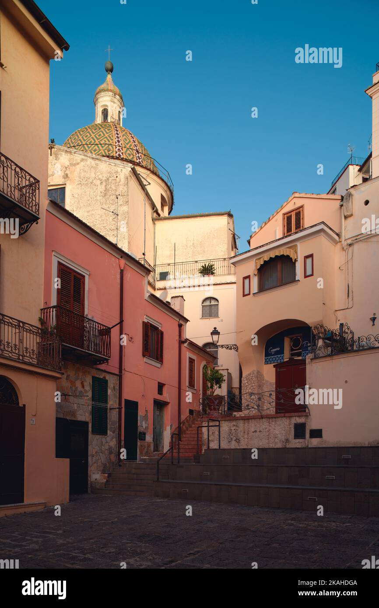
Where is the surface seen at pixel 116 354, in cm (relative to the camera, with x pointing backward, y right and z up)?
(-2028, -253, -173)

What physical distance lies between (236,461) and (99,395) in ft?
15.7

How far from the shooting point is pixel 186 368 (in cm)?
2814

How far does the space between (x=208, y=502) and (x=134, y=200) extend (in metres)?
20.5

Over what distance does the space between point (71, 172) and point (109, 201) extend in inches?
98.6

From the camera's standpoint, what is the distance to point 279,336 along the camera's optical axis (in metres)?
24.9

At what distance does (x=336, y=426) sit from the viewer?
696 inches

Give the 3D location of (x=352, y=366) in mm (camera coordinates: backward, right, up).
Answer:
(-17578, 4897, -1882)

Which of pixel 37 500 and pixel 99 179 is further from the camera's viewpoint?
pixel 99 179

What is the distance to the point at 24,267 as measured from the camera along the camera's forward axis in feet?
49.3

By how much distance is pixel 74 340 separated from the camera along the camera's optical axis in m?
16.6

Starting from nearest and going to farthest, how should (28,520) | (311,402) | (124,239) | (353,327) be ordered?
(28,520) < (311,402) < (353,327) < (124,239)

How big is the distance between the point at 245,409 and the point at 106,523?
41.4 ft

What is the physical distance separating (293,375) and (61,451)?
36.6ft

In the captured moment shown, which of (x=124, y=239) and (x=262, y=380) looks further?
(x=124, y=239)

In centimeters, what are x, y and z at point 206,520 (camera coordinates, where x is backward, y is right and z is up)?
(-1173, 35, -433)

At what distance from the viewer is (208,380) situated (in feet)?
100

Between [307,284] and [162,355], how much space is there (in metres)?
6.80

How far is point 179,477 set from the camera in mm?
16891

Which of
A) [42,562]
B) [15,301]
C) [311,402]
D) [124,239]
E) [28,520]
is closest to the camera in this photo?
[42,562]

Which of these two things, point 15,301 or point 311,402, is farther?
point 311,402

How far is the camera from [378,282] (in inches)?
868

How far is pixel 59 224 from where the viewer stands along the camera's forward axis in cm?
1711
